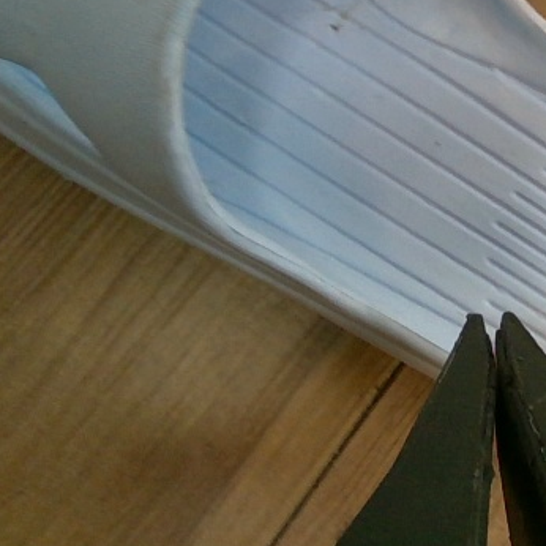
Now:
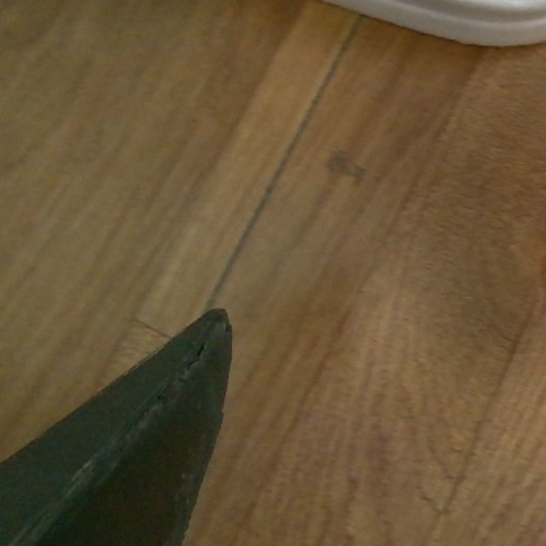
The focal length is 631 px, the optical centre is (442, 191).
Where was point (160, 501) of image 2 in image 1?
on the gripper
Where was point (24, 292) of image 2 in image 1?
out of view
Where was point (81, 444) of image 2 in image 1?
on the gripper
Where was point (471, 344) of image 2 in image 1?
out of view
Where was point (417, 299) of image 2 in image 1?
out of view
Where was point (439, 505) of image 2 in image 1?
out of view
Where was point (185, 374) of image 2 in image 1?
on the gripper
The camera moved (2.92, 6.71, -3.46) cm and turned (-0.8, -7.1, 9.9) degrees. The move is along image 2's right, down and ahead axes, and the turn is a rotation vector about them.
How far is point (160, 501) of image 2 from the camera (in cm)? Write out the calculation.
Same point in image 1: it moves with the camera, so can't triangulate
Estimated depth: about 7.8 cm
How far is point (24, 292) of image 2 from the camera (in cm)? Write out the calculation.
Same point in image 1: out of view, so can't triangulate
Estimated depth: about 18.0 cm
